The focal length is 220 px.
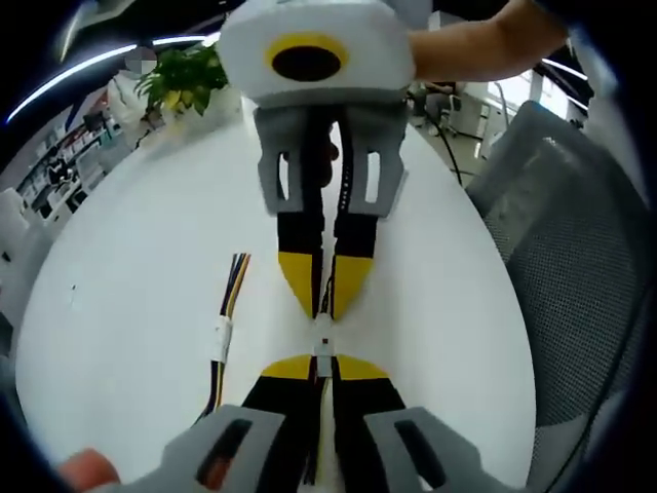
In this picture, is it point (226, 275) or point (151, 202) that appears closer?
point (226, 275)

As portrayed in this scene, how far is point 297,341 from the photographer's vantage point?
13.7 cm

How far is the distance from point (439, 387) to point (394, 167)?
0.448ft

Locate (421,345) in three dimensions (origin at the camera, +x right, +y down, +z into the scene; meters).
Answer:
(0.064, 0.062, 0.128)

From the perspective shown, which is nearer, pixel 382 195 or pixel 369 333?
pixel 382 195

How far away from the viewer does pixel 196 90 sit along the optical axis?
36.1cm

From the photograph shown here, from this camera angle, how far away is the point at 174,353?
0.127 meters

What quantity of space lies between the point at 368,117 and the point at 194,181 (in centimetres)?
31.5

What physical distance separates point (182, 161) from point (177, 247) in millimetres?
301

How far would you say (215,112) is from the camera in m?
0.454

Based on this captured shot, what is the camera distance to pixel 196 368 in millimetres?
121

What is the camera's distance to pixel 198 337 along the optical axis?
13.7cm

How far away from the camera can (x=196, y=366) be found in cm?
12.2

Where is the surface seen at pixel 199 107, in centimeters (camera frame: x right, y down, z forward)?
(-33.8, -39.0, 39.9)

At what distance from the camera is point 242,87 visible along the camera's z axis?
6.8cm

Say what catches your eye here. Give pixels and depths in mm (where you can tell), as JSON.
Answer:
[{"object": "plug", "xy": [322, 331], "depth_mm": 137}, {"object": "white table", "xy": [133, 308]}]

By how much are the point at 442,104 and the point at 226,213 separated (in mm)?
3137
